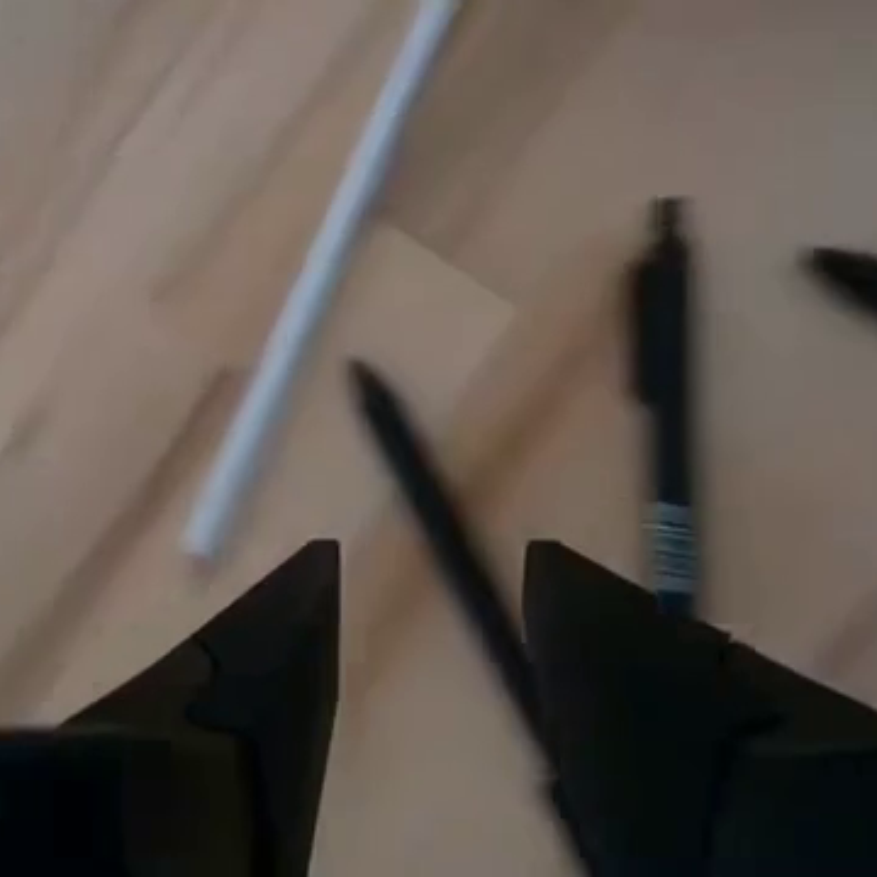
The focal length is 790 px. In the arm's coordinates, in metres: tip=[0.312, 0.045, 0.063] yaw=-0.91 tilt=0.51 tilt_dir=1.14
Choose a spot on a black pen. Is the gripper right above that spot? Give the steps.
Black pen: pixel (427, 510)
Where the gripper would land: (495, 560)
Error right in the image ≈ -0.015 m
Error up in the image ≈ 0.012 m
Image right, in the arm's axes = (cos(yaw), sin(yaw)) = (cos(-0.91), sin(-0.91)) = (0.614, -0.790)
Image up, in the arm's axes = (-sin(yaw), cos(yaw)) = (0.790, 0.614)
Move = error right * image right + error up * image up = -0.015 * (0.614, -0.790) + 0.012 * (0.790, 0.614) = (0.000, 0.019) m
Goal = tip + move = (0.312, 0.045) + (0.000, 0.019) = (0.312, 0.064) m
Distance to move = sqrt(0.000^2 + 0.019^2) = 0.019 m
Lined up (within 0.02 m)? 0.019 < 0.02, so yes
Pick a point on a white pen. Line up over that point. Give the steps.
White pen: pixel (317, 278)
Where the gripper would land: (495, 560)
Error right in the image ≈ -0.040 m
Error up in the image ≈ 0.066 m
Image right, in the arm's axes = (cos(yaw), sin(yaw)) = (cos(-0.91), sin(-0.91)) = (0.614, -0.790)
Image up, in the arm's axes = (-sin(yaw), cos(yaw)) = (0.790, 0.614)
Move = error right * image right + error up * image up = -0.040 * (0.614, -0.790) + 0.066 * (0.790, 0.614) = (0.028, 0.072) m
Goal = tip + move = (0.312, 0.045) + (0.028, 0.072) = (0.340, 0.117) m
Distance to move = sqrt(0.028^2 + 0.072^2) = 0.077 m
Lined up already (within 0.02 m)? 0.077 >= 0.02, so no
